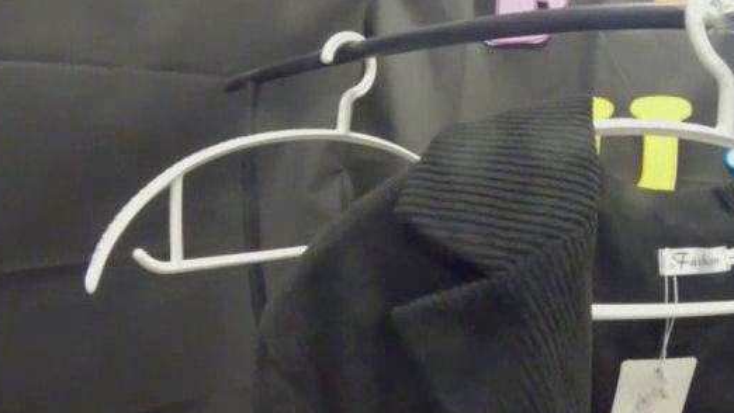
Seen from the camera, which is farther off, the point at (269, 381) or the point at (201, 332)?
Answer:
the point at (201, 332)
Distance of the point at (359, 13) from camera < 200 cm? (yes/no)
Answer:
yes
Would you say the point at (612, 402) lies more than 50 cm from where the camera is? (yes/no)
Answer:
no
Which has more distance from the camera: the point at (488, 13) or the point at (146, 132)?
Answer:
the point at (488, 13)
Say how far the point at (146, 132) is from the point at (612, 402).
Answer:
about 87.7 cm
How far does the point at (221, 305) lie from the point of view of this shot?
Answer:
about 91.5 cm
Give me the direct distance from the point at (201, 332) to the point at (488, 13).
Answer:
about 113.7 cm
